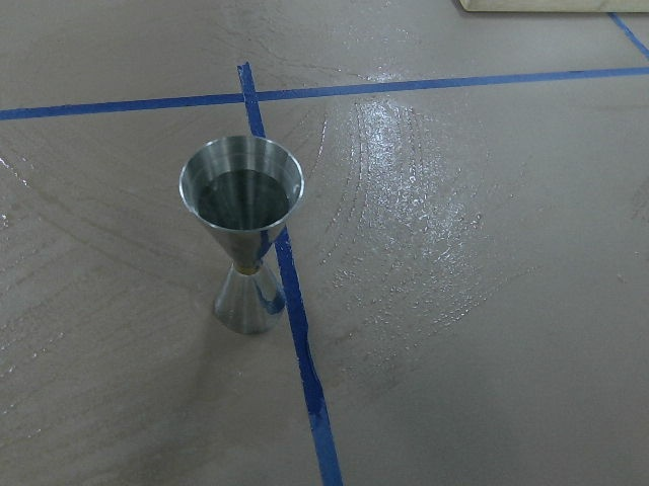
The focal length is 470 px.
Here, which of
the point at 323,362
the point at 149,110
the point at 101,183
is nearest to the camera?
the point at 323,362

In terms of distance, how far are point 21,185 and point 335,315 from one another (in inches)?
8.69

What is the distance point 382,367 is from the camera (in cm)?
27.0

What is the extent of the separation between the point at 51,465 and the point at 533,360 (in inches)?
10.47

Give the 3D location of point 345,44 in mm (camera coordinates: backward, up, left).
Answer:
(-422, 181, -18)

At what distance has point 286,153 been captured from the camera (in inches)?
7.67

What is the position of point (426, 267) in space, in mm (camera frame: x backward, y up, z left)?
(-309, -15, -66)

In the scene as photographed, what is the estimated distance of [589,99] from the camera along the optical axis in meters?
0.420

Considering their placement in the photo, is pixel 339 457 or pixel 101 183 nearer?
pixel 339 457

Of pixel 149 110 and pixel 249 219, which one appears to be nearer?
pixel 249 219

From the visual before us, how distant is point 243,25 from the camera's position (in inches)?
16.52

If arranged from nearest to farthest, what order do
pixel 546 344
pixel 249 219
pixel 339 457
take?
pixel 249 219 → pixel 339 457 → pixel 546 344

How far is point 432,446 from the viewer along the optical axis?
25.1cm

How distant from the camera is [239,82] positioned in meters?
0.381

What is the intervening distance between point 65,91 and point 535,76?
0.397 m

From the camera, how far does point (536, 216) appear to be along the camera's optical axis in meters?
0.342

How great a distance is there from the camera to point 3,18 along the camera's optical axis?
390 millimetres

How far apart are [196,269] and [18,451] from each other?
0.414 feet

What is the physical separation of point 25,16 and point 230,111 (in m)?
0.203

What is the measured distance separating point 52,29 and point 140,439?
344 mm

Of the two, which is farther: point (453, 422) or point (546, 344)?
point (546, 344)

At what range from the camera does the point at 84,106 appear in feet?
1.143

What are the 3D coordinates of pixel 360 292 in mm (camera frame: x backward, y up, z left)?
(-294, -29, -22)
